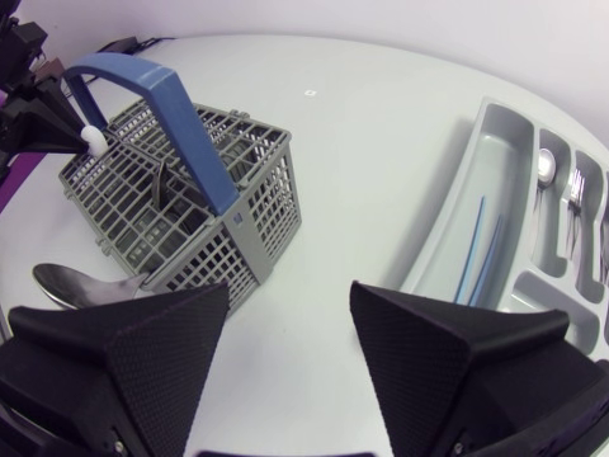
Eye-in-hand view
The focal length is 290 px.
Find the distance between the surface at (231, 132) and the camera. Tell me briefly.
Seen from the camera, the surface at (231, 132) lies at a depth of 21.4 centimetres.
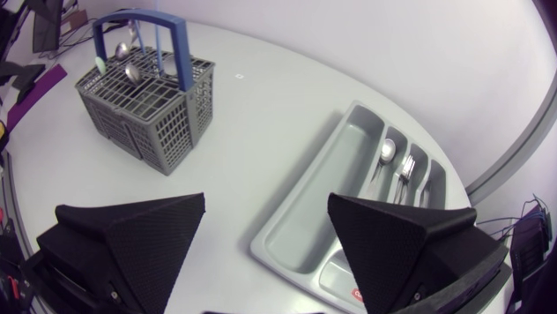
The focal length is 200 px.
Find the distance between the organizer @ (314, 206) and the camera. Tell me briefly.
Seen from the camera, the organizer @ (314, 206) lies at a depth of 29.5 centimetres.
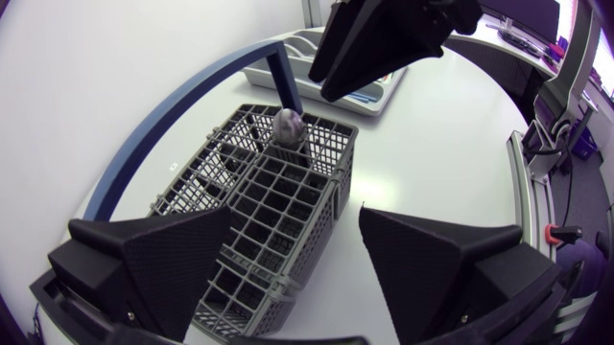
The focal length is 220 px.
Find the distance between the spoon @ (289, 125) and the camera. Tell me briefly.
Seen from the camera, the spoon @ (289, 125) lies at a depth of 19.0 centimetres.
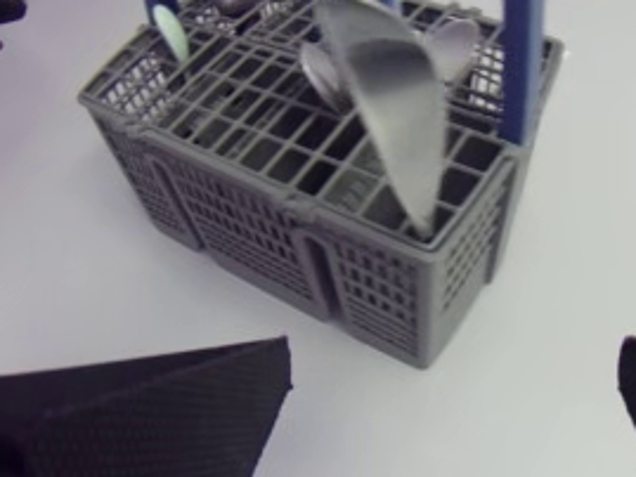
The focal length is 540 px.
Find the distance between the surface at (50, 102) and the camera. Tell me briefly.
Seen from the camera, the surface at (50, 102) lies at a depth of 48.0 centimetres.
